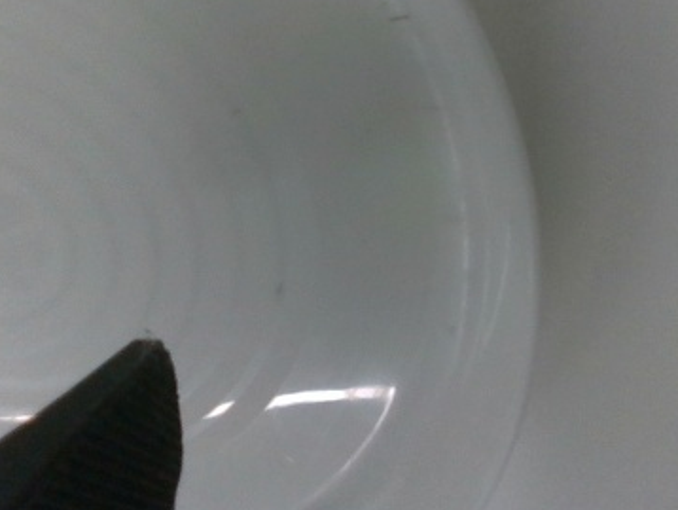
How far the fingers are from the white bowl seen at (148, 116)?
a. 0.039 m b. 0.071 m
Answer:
b. 0.071 m
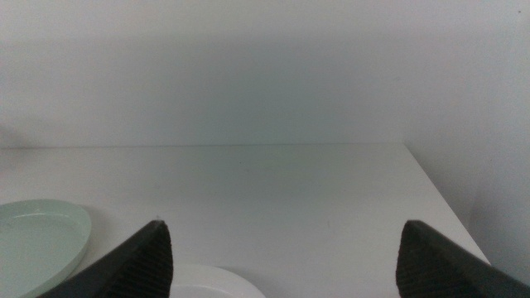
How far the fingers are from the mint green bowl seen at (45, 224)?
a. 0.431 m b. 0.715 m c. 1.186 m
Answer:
a. 0.431 m
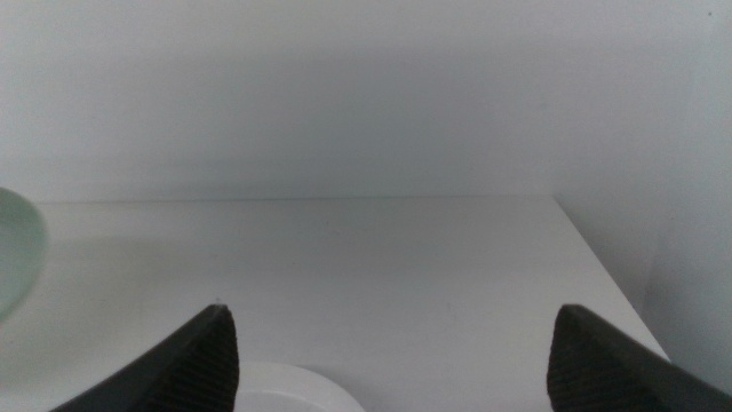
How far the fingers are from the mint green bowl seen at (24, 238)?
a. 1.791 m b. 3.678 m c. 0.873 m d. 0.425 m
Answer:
d. 0.425 m
